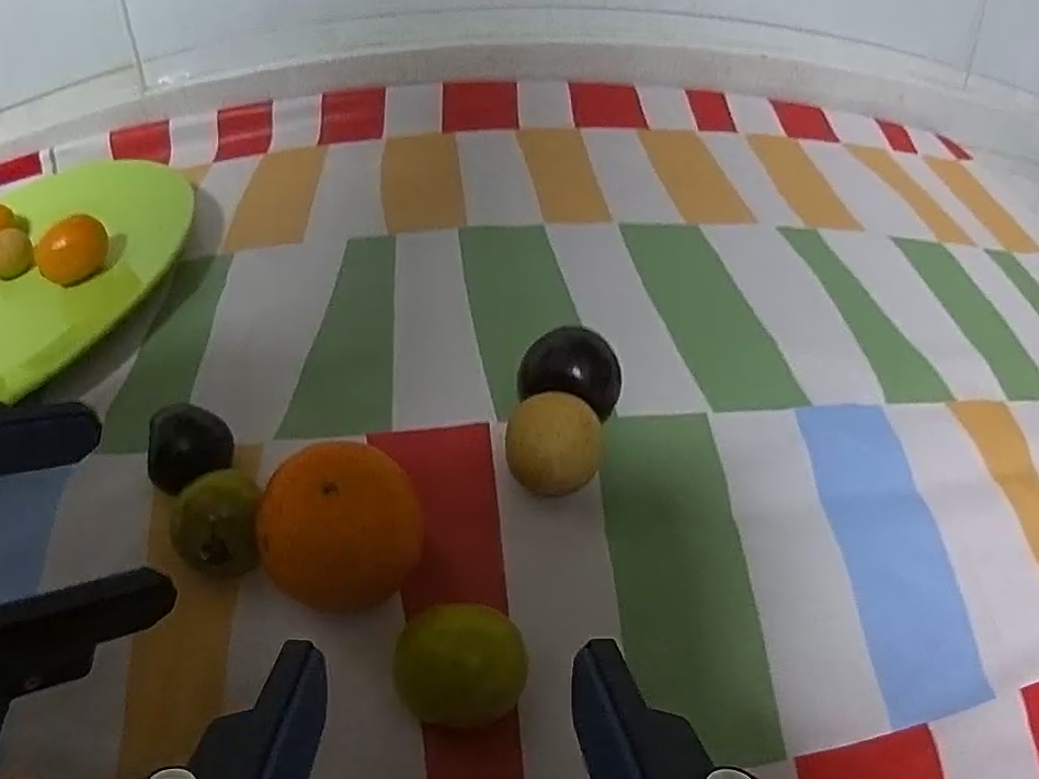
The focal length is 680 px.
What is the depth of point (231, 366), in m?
0.23
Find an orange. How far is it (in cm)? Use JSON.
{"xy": [338, 519], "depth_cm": 14.7}
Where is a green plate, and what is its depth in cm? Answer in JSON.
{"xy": [21, 332], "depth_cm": 25.1}
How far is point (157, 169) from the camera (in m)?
0.30
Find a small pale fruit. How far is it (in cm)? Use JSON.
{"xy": [550, 436], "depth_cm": 17.2}
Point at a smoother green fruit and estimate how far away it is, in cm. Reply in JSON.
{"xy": [459, 659], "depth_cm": 13.7}
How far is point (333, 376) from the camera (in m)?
0.22
